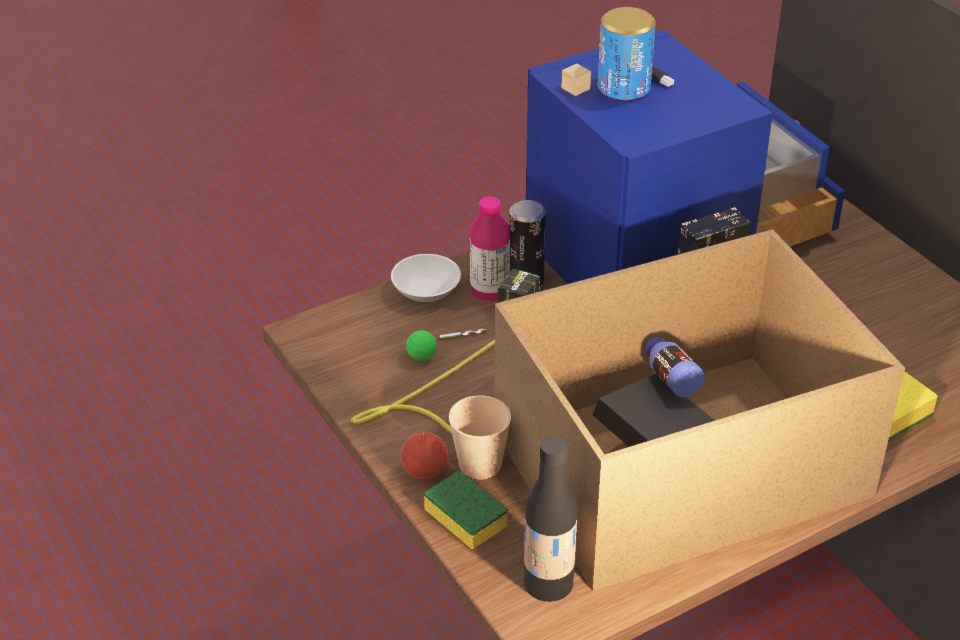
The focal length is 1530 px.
Query: I want to know how far the ball seen at (421, 345) is from the camera. Measure in cm. Answer in a sentence.
Result: The ball seen at (421, 345) is at a depth of 212 centimeters.
Query: Distance of the cup seen at (480, 434) from the lens? Measure in cm. Answer in a sentence.
Result: The depth of the cup seen at (480, 434) is 200 centimeters.
Query: For the bottle seen at (550, 526) and the can seen at (626, 53), which is farther from the camera? Answer in a sentence.
Result: In this photo, of the bottle seen at (550, 526) and the can seen at (626, 53), the more distant one is the can.
Query: How much deeper does pixel (927, 533) sit in the image than pixel (436, 431)? Measure in cm. Answer in a sentence.
Result: Taking pixel (436, 431) as the reference, pixel (927, 533) is farther away by 52 centimeters.
Query: Straight-line distance, the can seen at (626, 53) to the bottle seen at (550, 526)? Measure in cm. Answer in a sentence.
Result: The distance of the can seen at (626, 53) from the bottle seen at (550, 526) is about 69 centimeters.
Query: How far is pixel (737, 408) from where the picture was taken? Measure in cm. Answer in a sentence.
Result: The camera is separated from pixel (737, 408) by 207 centimeters.
Query: Which lies at the greater depth: pixel (705, 50) or pixel (626, 306)? Answer in a sentence.
Result: Between pixel (626, 306) and pixel (705, 50), the one that lies farther from the camera is pixel (705, 50).
